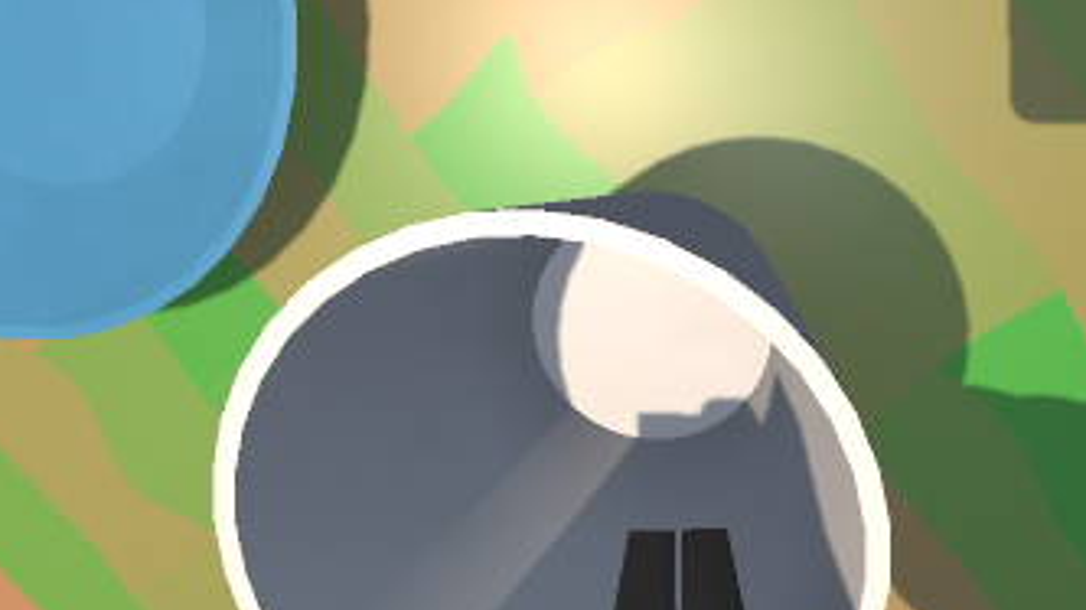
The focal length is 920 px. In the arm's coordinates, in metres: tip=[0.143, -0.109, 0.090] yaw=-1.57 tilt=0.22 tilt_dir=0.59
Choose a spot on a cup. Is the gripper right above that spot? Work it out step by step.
Cup: pixel (523, 468)
Where the gripper would land: (722, 373)
Gap right in the image ≈ -0.039 m
Gap up in the image ≈ -0.012 m
Image right, in the arm's axes = (cos(yaw), sin(yaw)) = (cos(-1.57), sin(-1.57)) = (0.001, -1.000)
Image up, in the arm's axes = (-sin(yaw), cos(yaw)) = (1.000, 0.001)
Move = gap right × image right + gap up × image up = -0.039 × (0.001, -1.000) + (-0.012) × (1.000, 0.001) = (-0.012, 0.039) m
Goal = tip + move = (0.143, -0.109) + (-0.012, 0.039) = (0.131, -0.070) m
Length of the move = √((-0.012)² + 0.039²) = 0.041 m
Lined up (within 0.02 m)? 0.041 ≥ 0.02, so no
